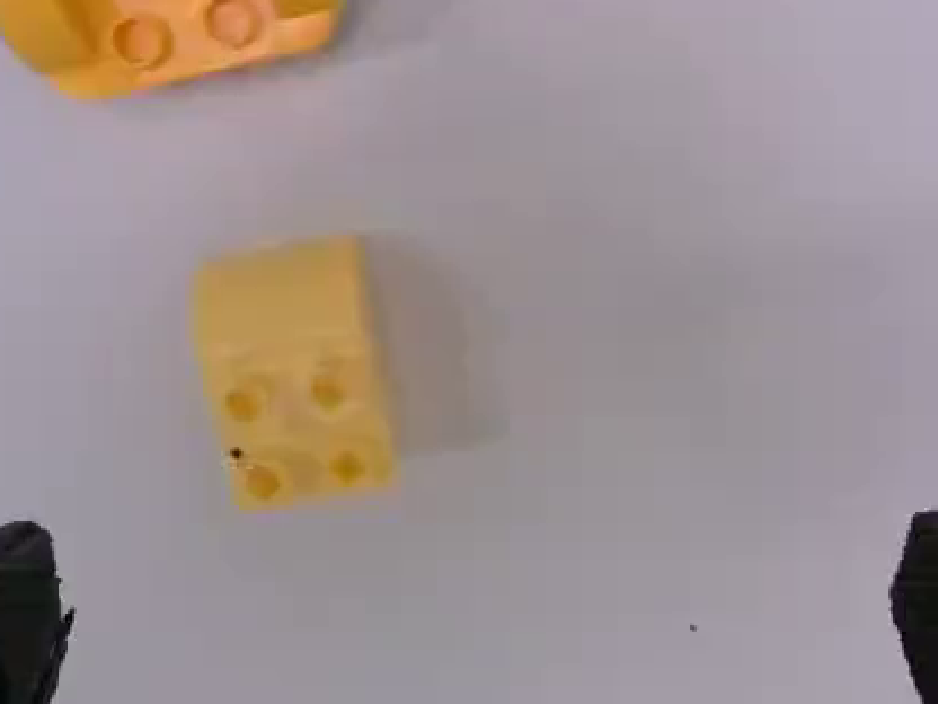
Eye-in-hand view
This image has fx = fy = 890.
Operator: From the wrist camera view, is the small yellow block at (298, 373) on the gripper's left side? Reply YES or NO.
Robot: YES
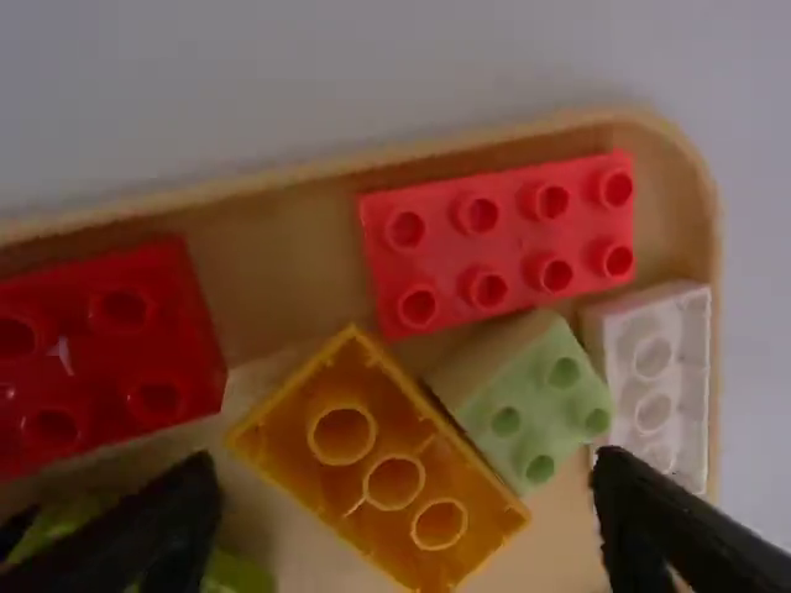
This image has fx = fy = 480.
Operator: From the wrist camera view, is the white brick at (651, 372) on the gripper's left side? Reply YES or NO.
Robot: NO
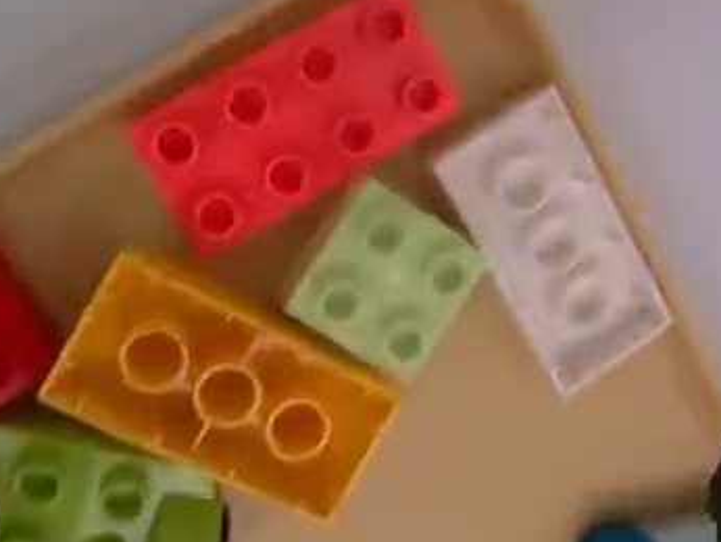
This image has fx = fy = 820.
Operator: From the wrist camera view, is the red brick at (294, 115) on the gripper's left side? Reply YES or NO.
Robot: YES
